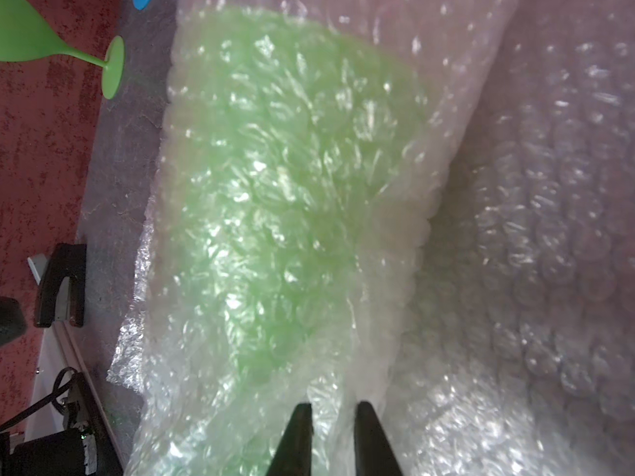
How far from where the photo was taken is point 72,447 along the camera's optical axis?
350 millimetres

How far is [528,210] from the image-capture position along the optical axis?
0.113m

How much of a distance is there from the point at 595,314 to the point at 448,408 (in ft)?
0.195

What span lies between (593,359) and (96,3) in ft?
2.186

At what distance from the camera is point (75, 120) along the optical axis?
517 mm

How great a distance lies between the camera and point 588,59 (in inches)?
4.16

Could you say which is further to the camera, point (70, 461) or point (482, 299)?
point (70, 461)

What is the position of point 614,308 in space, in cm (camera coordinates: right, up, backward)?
(9.0, -2.0, -9.7)

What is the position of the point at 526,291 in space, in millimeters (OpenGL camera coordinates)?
(73, -17, -112)

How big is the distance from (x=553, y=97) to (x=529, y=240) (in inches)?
1.85

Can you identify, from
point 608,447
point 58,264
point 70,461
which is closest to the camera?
point 608,447

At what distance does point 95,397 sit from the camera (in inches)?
15.61

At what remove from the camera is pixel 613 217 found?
9.8cm

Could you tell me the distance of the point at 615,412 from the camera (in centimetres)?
9.5

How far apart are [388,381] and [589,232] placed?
0.297 ft

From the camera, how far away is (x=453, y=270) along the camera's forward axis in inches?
5.06

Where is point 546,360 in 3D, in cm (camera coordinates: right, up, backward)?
(7.6, -3.8, -10.7)

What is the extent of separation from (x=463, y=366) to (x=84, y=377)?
0.472m

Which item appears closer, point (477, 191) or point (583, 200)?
point (583, 200)

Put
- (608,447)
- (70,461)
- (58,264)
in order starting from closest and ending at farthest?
(608,447) → (70,461) → (58,264)

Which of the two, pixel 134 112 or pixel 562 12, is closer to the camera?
pixel 562 12

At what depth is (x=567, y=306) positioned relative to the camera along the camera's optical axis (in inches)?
4.09

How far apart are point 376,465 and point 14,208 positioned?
63.7 centimetres
